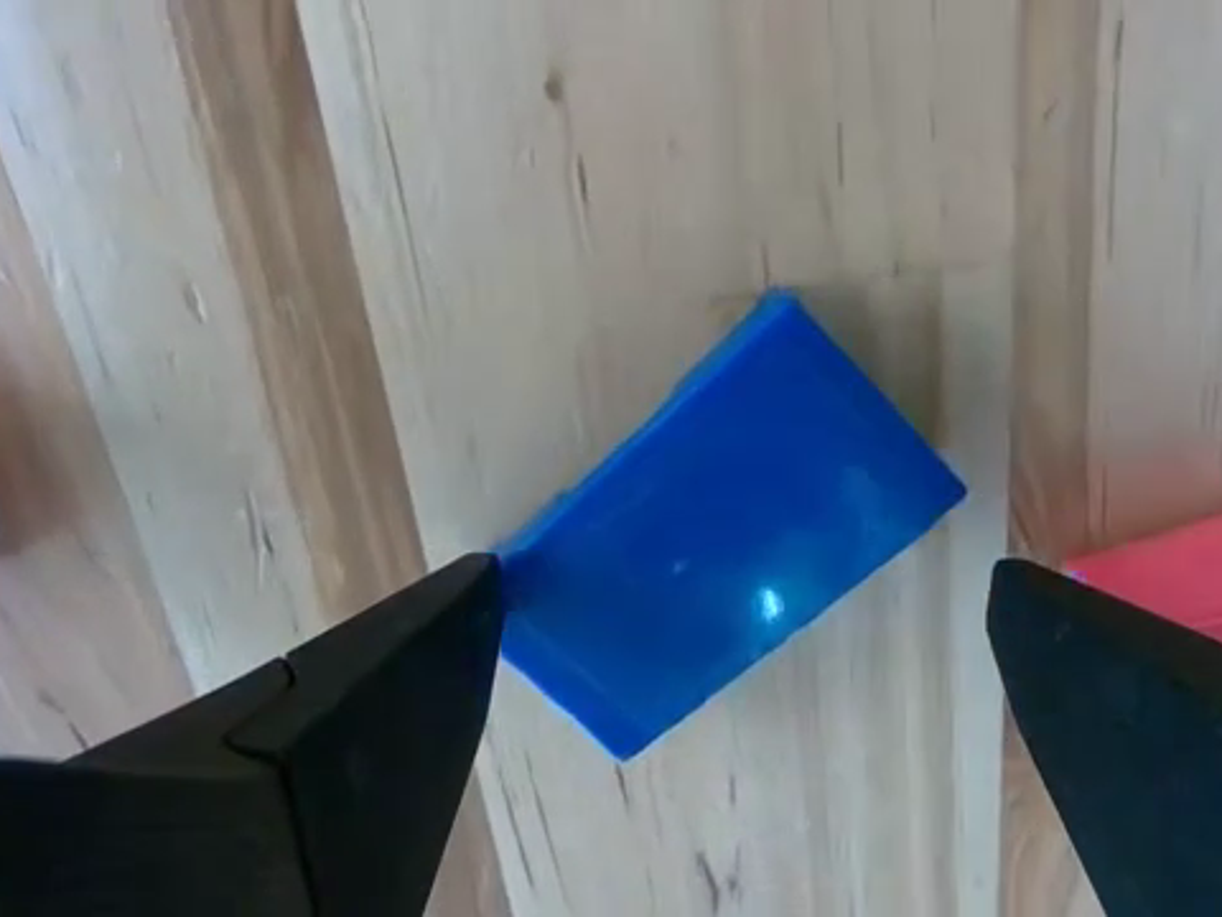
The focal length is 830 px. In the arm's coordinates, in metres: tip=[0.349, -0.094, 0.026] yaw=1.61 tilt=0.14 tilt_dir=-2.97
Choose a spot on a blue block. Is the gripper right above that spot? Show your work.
Blue block: pixel (726, 520)
Where the gripper would land: (746, 609)
Error right in the image: about -0.002 m
Error up in the image: about 0.013 m
Image right, in the arm's axes = (cos(yaw), sin(yaw)) = (cos(1.61), sin(1.61)) = (-0.039, 0.999)
Image up, in the arm's axes = (-sin(yaw), cos(yaw)) = (-0.999, -0.039)
Move = error right * image right + error up * image up = -0.002 * (-0.039, 0.999) + 0.013 * (-0.999, -0.039) = (-0.013, -0.003) m
New position = tip + move = (0.349, -0.094) + (-0.013, -0.003) = (0.336, -0.097) m
Length of the move = sqrt((-0.013)^2 + (-0.003)^2) = 0.013 m
Lined up (within 0.02 m)? 0.013 < 0.02, so yes
